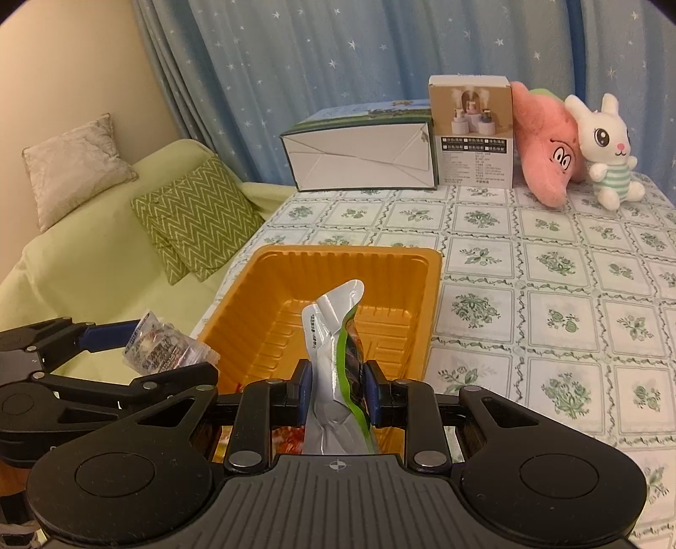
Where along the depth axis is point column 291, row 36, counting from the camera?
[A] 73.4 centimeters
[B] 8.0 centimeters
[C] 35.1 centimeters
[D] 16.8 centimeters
[A] 73.4 centimeters
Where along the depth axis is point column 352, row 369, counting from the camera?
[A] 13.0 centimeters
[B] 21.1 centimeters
[A] 13.0 centimeters
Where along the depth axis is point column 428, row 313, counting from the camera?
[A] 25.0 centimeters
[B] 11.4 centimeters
[A] 25.0 centimeters
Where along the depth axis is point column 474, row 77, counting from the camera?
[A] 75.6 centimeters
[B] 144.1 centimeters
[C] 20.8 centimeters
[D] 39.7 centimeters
[D] 39.7 centimeters
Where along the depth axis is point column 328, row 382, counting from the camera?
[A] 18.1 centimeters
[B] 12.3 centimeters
[B] 12.3 centimeters
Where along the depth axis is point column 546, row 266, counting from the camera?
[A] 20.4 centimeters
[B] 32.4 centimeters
[B] 32.4 centimeters
